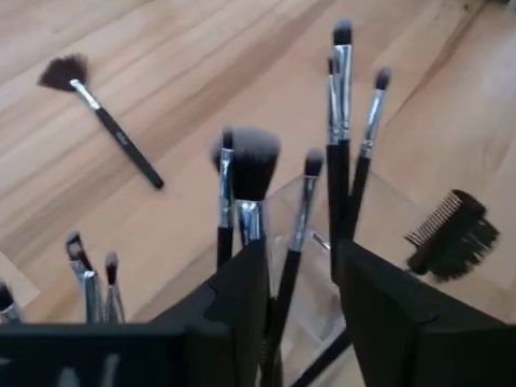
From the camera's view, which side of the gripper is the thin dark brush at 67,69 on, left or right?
left
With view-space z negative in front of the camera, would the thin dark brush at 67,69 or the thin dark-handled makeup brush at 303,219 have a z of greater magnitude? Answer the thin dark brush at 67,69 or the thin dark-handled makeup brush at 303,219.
the thin dark brush
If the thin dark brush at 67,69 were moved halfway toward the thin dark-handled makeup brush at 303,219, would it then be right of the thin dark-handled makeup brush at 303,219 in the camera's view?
no
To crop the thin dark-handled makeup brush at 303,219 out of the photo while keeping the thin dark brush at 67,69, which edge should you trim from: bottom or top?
bottom
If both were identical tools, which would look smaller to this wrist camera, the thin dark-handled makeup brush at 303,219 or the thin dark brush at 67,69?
the thin dark brush
